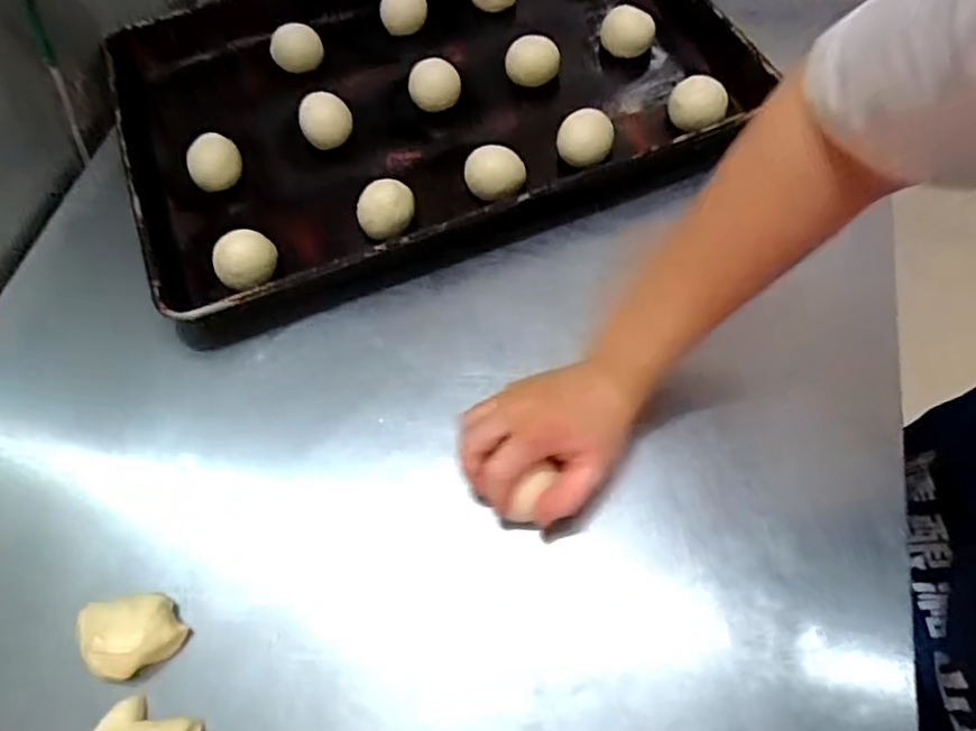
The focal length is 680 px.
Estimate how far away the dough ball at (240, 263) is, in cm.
60.7
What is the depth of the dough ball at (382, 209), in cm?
62.5
